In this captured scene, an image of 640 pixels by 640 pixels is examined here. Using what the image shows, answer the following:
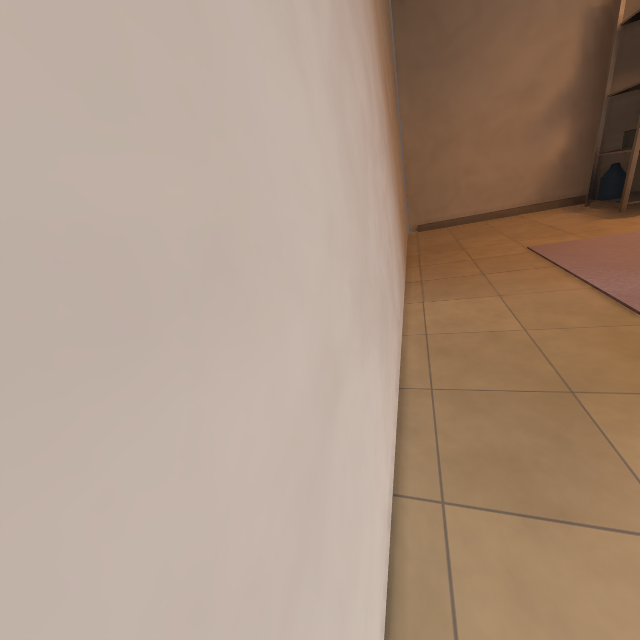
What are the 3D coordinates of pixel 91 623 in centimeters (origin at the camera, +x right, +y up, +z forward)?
(-7.0, -9.2, 8.1)

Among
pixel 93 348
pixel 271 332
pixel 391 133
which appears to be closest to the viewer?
pixel 93 348

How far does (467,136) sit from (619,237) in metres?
2.275

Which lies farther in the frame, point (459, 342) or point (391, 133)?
point (391, 133)

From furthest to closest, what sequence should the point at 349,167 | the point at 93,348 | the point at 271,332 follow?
the point at 349,167 → the point at 271,332 → the point at 93,348

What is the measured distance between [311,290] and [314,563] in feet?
0.794

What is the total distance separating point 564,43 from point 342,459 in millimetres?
4760

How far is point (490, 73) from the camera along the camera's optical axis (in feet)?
10.169

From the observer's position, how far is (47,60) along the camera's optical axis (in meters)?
0.080

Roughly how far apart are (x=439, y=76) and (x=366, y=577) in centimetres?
458.7

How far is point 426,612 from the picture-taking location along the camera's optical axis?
49.8 cm

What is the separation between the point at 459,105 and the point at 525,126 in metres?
0.819

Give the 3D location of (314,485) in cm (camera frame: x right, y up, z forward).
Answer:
(-0.5, -14.9, 24.1)

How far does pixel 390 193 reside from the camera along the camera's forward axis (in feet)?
4.338

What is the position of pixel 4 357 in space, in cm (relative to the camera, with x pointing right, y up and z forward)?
(-8.0, -1.0, 6.8)

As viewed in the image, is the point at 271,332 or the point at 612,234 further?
the point at 612,234

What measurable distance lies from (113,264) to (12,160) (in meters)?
0.034

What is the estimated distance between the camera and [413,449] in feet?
2.635

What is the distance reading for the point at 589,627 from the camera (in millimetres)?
443

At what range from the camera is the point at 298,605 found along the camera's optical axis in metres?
0.200

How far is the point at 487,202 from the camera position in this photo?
3653 mm

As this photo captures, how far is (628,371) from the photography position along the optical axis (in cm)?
89.0

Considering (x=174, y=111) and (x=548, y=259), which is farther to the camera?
(x=548, y=259)
